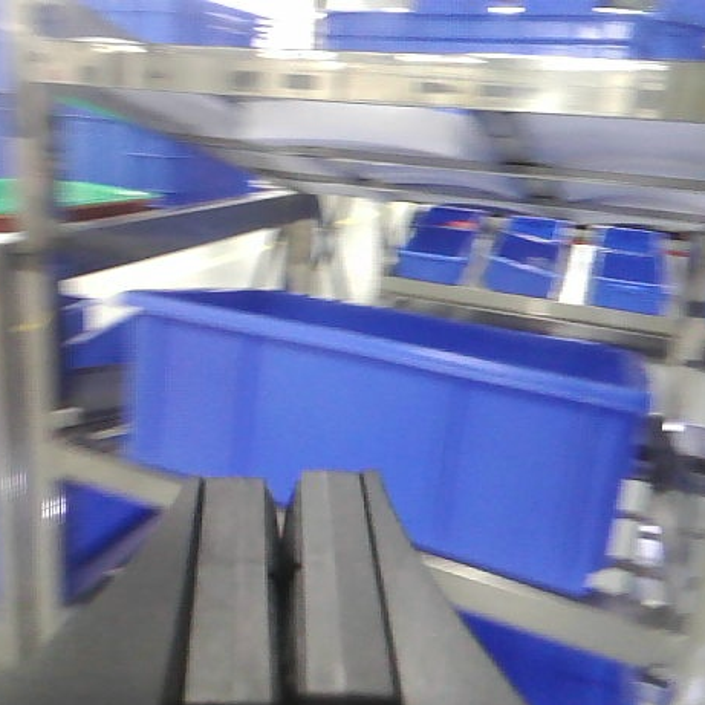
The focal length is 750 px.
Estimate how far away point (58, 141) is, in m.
0.757
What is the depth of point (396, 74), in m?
0.564
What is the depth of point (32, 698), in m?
0.064
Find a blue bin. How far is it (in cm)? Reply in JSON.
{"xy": [272, 386], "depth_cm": 67.5}
